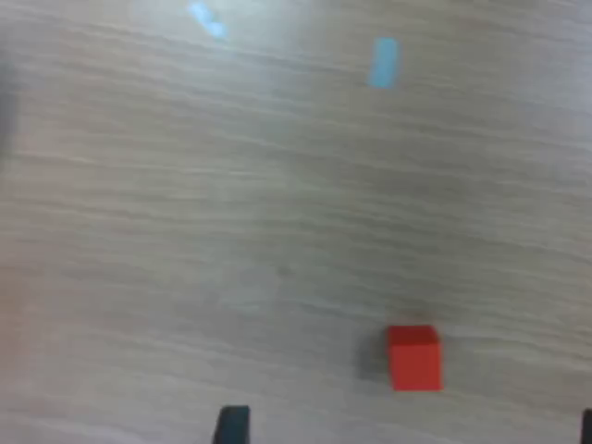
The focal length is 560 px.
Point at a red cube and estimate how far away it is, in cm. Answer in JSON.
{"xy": [413, 344], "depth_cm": 28.6}
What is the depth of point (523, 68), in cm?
28.2
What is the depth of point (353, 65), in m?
0.288
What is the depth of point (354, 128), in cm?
29.4
